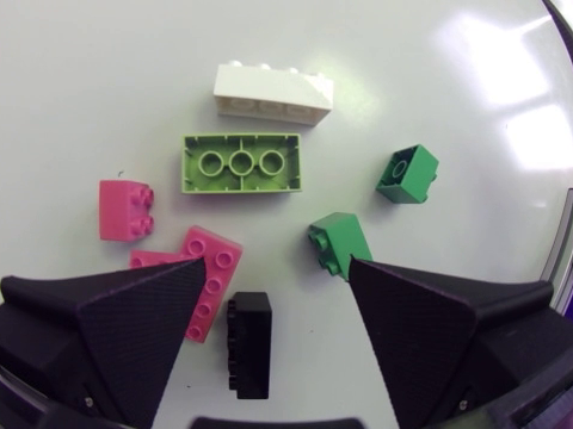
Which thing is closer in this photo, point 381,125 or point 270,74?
point 270,74

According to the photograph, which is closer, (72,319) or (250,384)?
(72,319)

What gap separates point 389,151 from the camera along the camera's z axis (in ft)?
0.57

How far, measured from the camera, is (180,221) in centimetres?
15.3

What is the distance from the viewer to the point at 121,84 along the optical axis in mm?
140

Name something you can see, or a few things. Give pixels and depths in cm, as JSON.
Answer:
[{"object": "bricks", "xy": [241, 163], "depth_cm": 14.1}]

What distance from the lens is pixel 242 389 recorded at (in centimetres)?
13.3

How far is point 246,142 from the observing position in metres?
0.14

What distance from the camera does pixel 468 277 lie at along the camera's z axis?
19.5 centimetres

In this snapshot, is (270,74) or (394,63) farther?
(394,63)

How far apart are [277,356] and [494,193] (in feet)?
0.76

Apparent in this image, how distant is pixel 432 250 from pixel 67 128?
28.1 cm

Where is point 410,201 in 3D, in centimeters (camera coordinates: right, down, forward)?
(7.6, -0.7, 15.5)

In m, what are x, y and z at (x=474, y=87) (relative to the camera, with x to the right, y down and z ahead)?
(0.179, -0.114, 0.189)

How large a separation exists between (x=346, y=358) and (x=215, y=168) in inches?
6.27

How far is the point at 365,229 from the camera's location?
0.17 metres

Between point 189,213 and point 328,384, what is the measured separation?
0.16 m

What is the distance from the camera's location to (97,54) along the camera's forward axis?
13.4 cm
